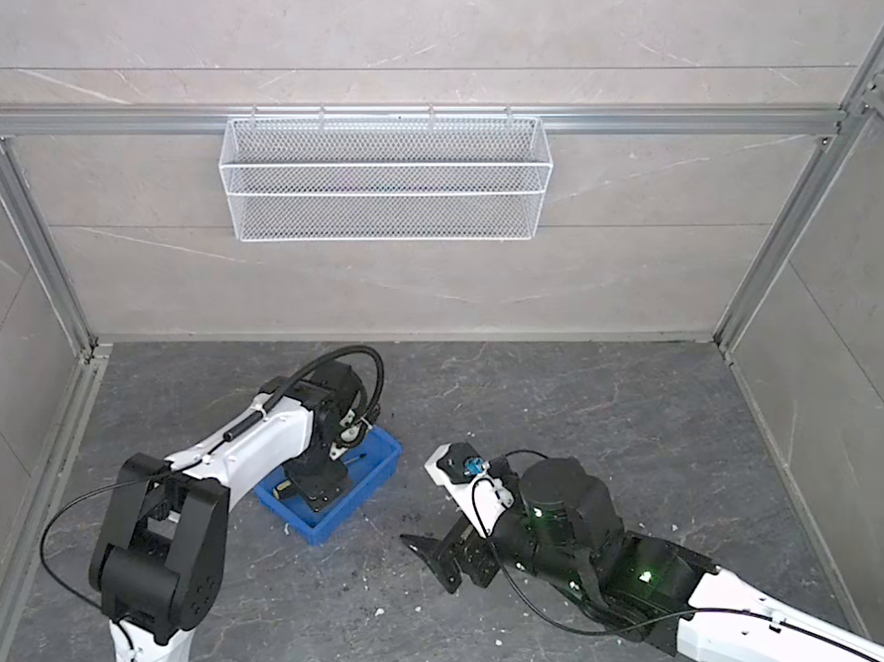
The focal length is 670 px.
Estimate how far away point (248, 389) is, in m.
1.16
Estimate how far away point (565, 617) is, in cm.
90.5
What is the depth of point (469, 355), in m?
1.22
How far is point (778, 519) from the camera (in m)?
1.01
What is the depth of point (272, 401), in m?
0.70
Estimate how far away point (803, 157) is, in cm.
100.5
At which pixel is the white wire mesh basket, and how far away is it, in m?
(322, 169), 0.929 m
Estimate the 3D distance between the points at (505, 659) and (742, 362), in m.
0.76
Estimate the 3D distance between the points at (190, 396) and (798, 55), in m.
1.02
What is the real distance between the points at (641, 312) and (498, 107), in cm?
50.2
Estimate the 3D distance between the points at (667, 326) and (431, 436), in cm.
52.7
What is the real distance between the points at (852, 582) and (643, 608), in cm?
66.1
